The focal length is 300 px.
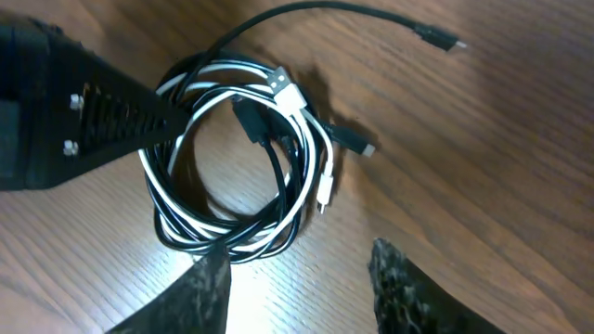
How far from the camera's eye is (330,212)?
0.189 meters

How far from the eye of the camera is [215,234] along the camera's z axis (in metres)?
0.185

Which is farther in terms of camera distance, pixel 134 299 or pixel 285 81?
pixel 134 299

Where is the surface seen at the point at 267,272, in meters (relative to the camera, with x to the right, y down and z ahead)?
(-0.017, 0.068, 0.192)

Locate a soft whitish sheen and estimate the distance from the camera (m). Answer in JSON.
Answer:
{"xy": [278, 296], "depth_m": 0.189}

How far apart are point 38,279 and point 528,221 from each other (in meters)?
0.326

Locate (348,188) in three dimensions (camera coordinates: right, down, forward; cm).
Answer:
(3.4, 1.5, 18.9)

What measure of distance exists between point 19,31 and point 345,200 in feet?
0.550

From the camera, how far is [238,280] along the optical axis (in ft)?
0.635

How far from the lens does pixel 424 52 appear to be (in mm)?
189

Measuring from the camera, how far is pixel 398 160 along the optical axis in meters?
0.186

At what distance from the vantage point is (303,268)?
189mm

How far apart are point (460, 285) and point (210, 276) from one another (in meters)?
0.155

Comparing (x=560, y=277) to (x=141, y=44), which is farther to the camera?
(x=141, y=44)

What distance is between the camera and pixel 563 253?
0.555 ft

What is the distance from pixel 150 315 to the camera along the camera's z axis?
2.42 inches

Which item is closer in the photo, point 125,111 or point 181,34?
point 125,111

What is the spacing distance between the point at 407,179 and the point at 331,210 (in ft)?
0.165
